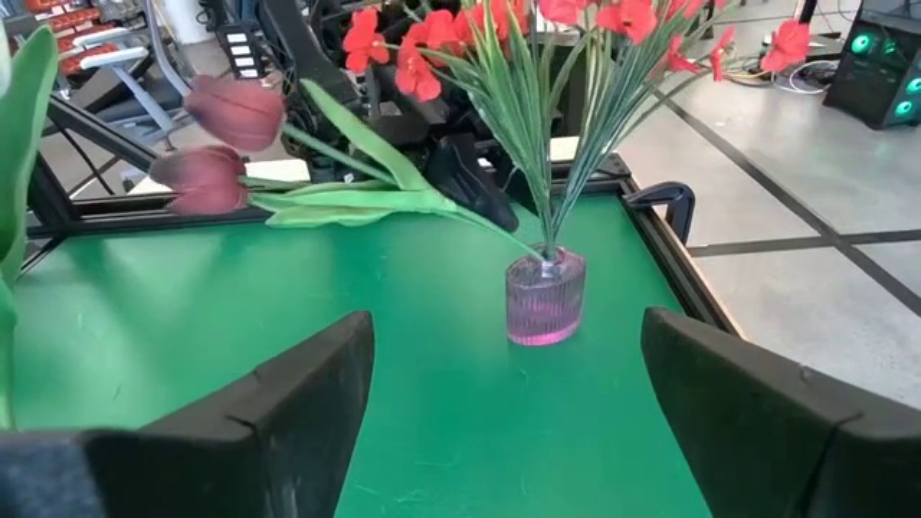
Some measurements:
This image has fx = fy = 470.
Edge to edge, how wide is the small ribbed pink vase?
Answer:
6.4 centimeters
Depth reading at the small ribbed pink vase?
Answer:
37.1 centimeters
